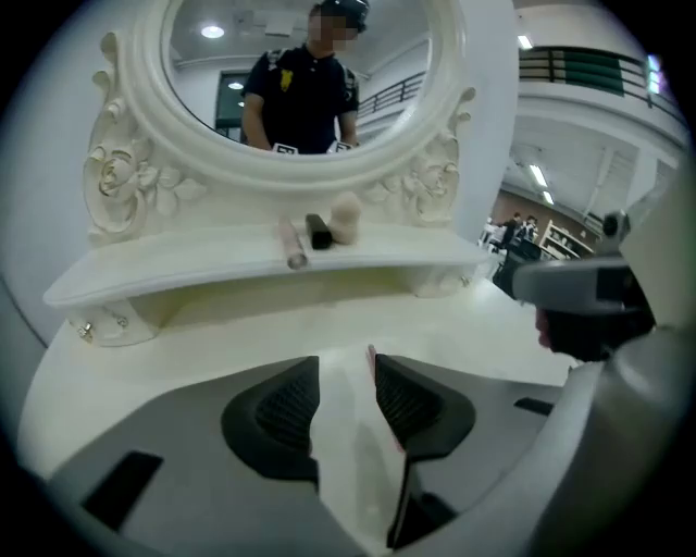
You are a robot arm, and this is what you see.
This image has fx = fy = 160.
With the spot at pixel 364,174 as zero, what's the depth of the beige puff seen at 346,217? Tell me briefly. Just about -3.9cm.
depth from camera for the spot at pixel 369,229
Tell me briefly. Around 26.4cm.
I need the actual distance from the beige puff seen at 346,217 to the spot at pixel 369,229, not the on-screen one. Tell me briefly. They're about 9.7cm apart.
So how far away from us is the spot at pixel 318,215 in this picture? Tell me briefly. Looks like 19.8cm.
